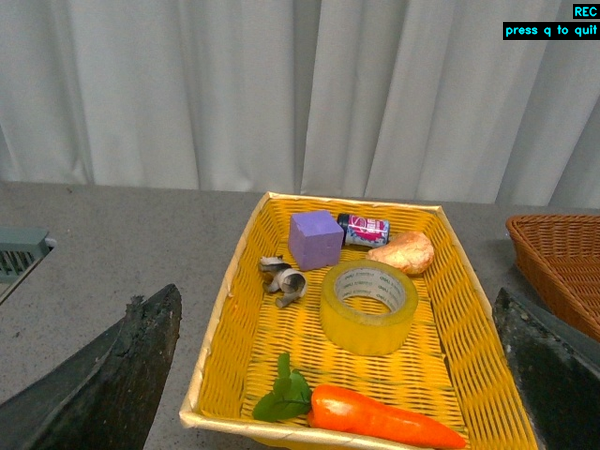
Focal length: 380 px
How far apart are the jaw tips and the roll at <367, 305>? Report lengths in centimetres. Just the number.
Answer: 39.4
